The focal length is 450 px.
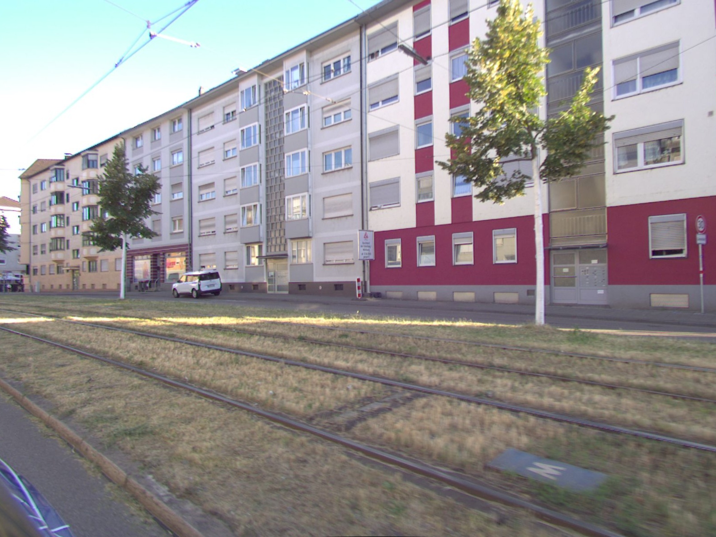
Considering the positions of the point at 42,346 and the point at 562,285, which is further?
the point at 562,285

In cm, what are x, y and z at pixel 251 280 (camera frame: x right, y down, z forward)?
(-768, 84, 3262)

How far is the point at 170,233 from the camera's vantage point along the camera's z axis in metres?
40.2

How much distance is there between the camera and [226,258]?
3486cm

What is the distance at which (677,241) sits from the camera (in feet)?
49.9

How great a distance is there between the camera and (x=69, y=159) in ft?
181

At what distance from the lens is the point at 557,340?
7894mm

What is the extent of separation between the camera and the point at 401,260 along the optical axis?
77.5 ft

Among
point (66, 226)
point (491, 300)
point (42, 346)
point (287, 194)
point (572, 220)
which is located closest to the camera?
point (42, 346)

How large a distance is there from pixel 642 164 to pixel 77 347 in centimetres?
1798

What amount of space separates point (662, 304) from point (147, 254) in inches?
1625

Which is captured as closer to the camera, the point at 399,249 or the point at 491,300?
the point at 491,300

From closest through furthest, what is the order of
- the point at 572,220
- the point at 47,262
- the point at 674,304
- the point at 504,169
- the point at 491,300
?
1. the point at 504,169
2. the point at 674,304
3. the point at 572,220
4. the point at 491,300
5. the point at 47,262

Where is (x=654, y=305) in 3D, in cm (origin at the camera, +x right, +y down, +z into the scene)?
(1072, 129, 1570)

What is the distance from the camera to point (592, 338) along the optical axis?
808 cm

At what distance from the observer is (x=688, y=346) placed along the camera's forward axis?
7.03m

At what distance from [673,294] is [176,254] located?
1534 inches

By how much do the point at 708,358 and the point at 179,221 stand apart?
132ft

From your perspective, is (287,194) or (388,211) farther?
(287,194)

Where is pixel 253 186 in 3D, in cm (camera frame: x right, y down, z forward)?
(-736, -560, 3184)

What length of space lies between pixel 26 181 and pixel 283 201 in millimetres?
54835

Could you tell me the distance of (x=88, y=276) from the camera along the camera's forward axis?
51.6 m

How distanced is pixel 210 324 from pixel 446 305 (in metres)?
10.7
